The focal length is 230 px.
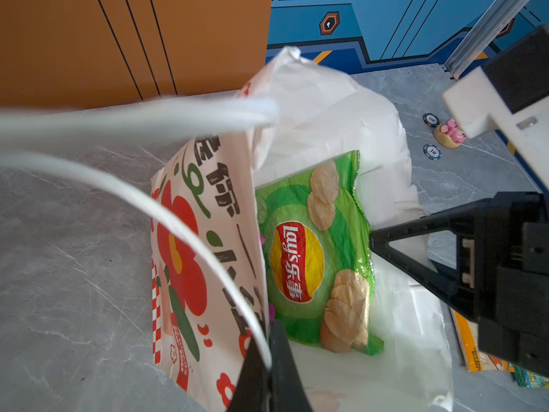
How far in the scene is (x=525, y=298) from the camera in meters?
0.11

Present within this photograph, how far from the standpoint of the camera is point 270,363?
0.236 ft

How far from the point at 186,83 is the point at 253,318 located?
1.758 feet

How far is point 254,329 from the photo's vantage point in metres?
0.08

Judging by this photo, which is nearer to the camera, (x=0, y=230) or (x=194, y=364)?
(x=194, y=364)

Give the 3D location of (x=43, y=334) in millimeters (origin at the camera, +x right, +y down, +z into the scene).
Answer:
(-314, 164, 309)

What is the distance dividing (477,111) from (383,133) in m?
0.07

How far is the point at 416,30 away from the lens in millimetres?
571

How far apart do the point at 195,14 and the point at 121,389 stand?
0.55m

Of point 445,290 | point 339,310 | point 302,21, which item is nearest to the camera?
point 445,290

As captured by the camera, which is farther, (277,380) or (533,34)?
(533,34)

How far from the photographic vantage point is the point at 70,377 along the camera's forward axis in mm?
298

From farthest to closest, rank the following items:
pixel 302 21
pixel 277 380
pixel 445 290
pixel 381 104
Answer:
pixel 302 21, pixel 381 104, pixel 445 290, pixel 277 380

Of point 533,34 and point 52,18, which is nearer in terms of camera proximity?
point 533,34

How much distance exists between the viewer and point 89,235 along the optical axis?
1.194 ft

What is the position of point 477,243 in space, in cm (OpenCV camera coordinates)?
(11.5, 2.0, 13.4)

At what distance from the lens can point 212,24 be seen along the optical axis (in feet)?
1.36

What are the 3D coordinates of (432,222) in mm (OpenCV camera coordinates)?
(104, 10, 155)

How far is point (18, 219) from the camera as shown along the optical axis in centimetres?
35.8

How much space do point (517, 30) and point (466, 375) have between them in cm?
73.4

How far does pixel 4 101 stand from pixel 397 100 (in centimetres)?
82.5

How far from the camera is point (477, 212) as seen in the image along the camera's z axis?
133 millimetres

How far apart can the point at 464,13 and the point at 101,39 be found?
0.81 metres
